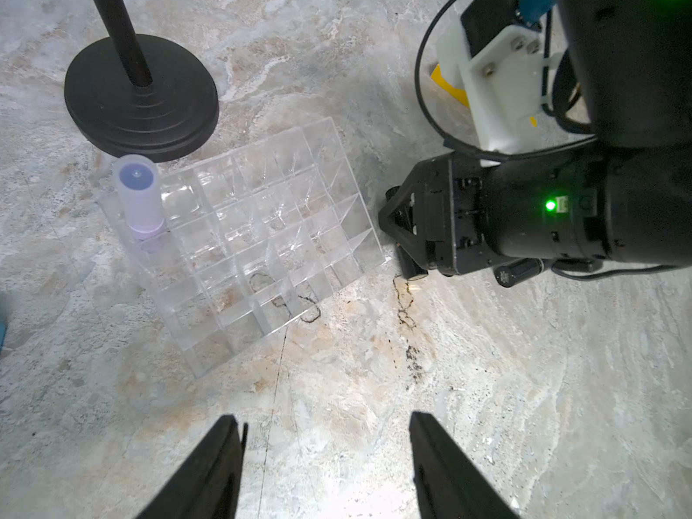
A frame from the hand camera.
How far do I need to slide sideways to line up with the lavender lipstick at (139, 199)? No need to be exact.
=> About 0.08 m left, I think.
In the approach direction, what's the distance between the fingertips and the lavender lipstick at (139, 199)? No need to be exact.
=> 0.06 m along the approach axis.
